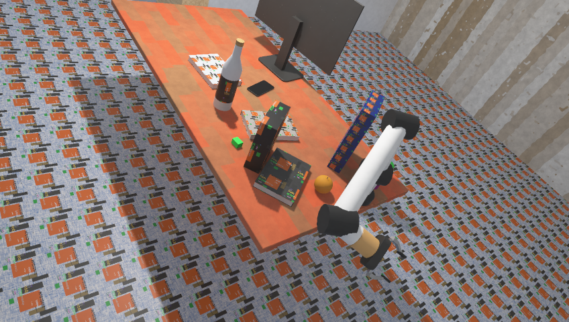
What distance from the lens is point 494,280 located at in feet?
7.774

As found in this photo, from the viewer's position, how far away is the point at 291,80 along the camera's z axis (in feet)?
6.038

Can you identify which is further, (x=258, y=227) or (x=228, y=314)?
(x=228, y=314)

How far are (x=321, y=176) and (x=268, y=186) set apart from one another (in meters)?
0.210

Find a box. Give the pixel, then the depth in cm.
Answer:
(266, 136), 118.5 cm

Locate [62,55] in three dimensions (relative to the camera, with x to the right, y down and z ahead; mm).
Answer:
(-1515, -722, 2452)

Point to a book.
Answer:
(282,176)

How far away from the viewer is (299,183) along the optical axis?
4.261 ft

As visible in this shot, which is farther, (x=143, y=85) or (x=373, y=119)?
(x=143, y=85)

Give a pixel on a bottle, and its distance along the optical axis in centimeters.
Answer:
[229, 78], 137.8 centimeters

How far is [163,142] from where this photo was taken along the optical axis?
2.209m

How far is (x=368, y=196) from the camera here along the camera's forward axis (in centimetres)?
136.4

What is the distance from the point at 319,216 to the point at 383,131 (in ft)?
1.287

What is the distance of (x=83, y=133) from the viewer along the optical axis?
6.719 ft

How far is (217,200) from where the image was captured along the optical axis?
6.686ft

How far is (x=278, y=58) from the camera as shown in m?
1.855

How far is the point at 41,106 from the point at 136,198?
847 millimetres

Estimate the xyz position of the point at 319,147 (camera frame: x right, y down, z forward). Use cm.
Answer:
(15.1, -5.6, 153.3)

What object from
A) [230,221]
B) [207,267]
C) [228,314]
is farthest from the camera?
[230,221]

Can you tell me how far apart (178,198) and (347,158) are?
3.344 ft

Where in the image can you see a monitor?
[308, 31]
